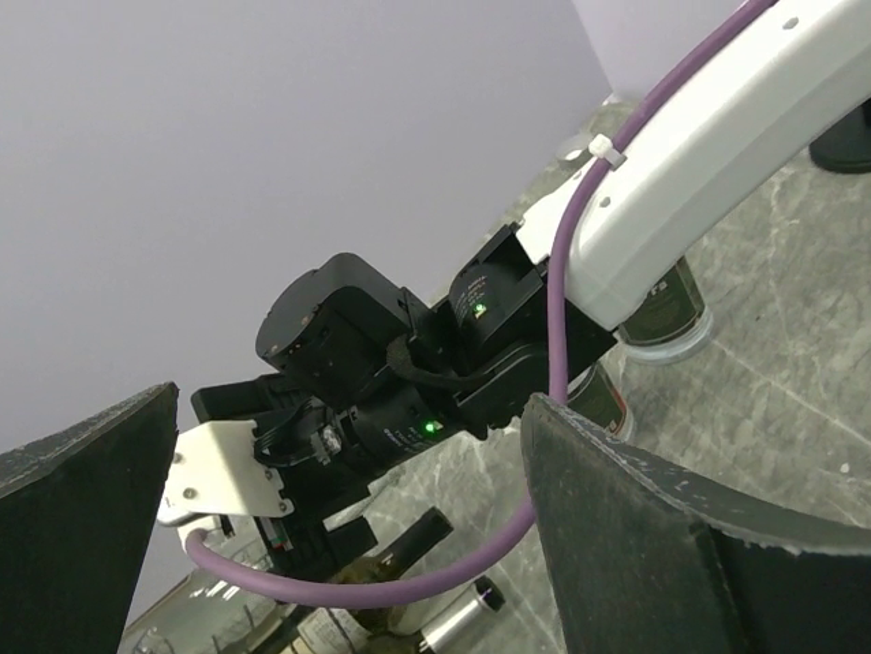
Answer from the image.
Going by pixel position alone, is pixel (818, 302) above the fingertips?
yes

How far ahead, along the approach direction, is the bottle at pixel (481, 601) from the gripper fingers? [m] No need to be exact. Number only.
0.05

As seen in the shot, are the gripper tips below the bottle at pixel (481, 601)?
no

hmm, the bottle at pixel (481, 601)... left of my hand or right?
right

